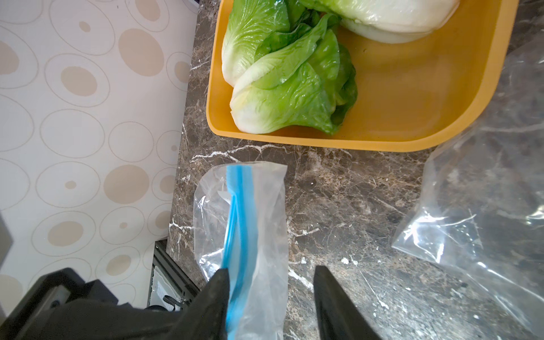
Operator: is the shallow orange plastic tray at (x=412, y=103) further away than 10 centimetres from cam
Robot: yes
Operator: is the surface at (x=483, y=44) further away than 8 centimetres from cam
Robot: yes
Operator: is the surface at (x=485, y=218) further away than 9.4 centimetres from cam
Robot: yes
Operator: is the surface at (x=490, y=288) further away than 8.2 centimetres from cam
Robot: yes
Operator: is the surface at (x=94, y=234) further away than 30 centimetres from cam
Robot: yes
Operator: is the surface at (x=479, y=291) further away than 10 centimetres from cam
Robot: yes
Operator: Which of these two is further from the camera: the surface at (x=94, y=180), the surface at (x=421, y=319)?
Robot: the surface at (x=94, y=180)
